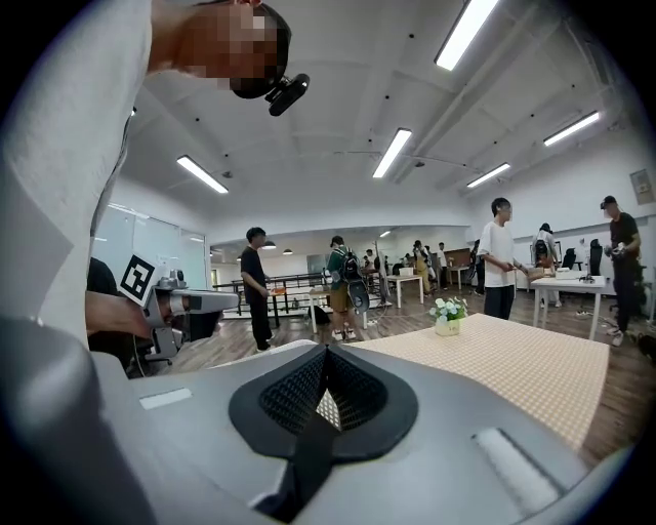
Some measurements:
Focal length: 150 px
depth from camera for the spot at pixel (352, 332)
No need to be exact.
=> Roughly 96in.
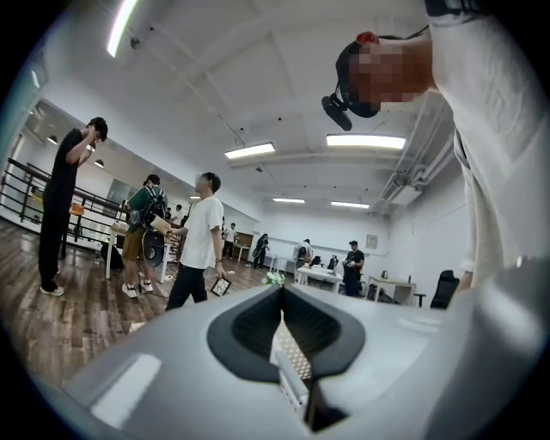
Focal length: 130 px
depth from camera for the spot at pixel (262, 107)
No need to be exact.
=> Roughly 83in.
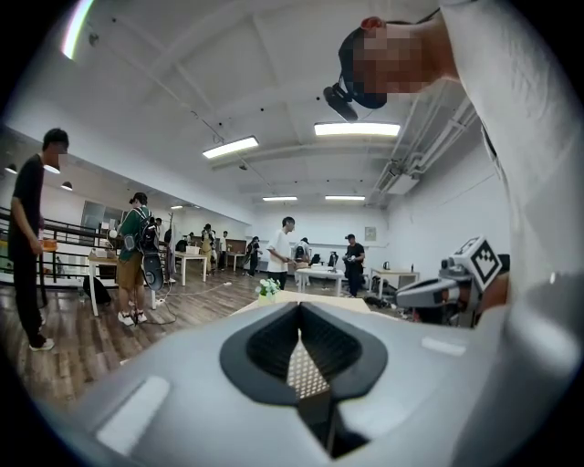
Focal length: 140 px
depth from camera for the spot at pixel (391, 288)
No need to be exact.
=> Roughly 146in.
